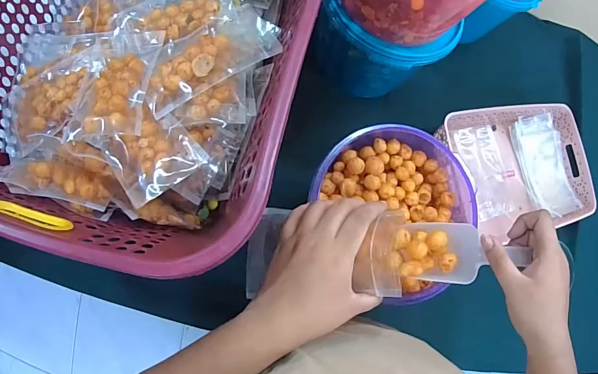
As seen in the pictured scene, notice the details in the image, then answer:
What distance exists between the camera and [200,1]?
0.473m

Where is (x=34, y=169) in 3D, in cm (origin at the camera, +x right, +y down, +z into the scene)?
(-32.5, -2.2, 41.1)

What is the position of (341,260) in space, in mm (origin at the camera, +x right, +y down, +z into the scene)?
(35, 61, 328)

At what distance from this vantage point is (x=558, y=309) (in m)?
0.282

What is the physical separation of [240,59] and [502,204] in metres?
0.533

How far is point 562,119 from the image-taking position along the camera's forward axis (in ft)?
2.238

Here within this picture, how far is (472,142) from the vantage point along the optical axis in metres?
0.682

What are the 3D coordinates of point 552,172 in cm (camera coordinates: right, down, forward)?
(50.7, -3.1, 69.0)

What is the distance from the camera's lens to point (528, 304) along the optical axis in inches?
11.42

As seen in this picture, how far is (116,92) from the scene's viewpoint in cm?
40.8

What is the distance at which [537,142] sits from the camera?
0.689 meters

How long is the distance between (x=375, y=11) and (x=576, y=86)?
0.632 meters

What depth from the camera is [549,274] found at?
289 mm

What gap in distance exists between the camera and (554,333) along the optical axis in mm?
279
